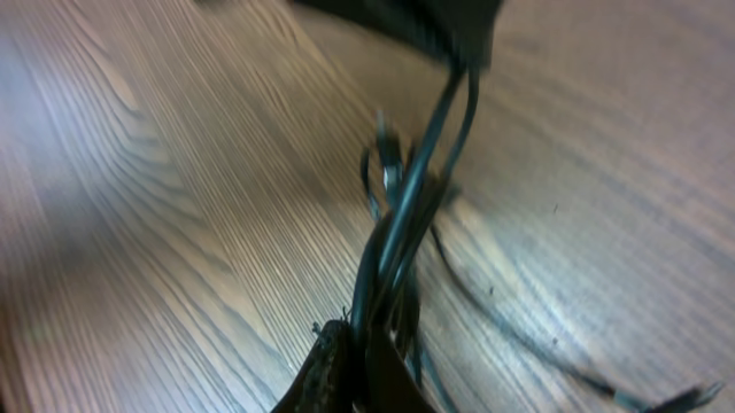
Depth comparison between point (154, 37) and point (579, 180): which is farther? Point (154, 37), it's more distant.
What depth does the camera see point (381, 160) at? Point (381, 160) sits about 27.8 cm away.
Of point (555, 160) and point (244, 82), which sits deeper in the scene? I'd go with point (244, 82).
